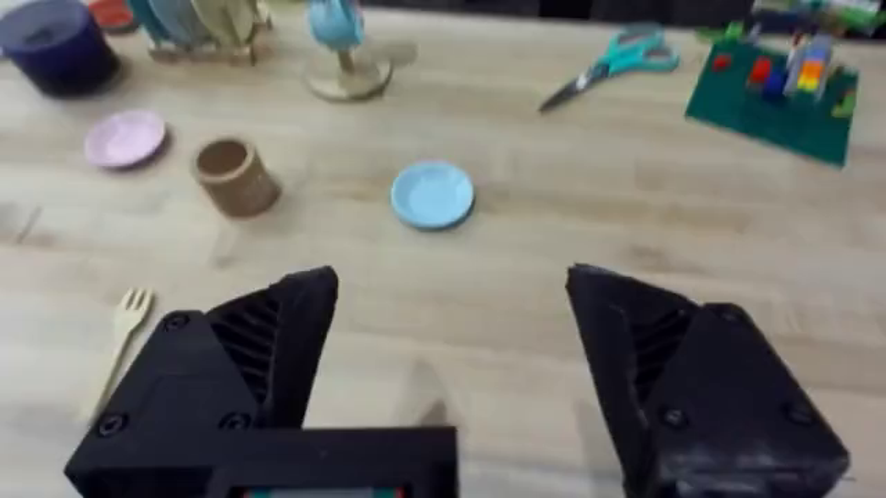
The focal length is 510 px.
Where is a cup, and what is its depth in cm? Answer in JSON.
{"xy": [229, 172], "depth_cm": 48.2}
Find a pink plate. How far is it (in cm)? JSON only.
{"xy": [125, 139], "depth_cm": 53.4}
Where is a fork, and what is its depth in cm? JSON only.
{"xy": [133, 306], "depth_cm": 43.6}
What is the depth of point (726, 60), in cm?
59.5
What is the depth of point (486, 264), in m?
0.46
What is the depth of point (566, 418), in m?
0.39
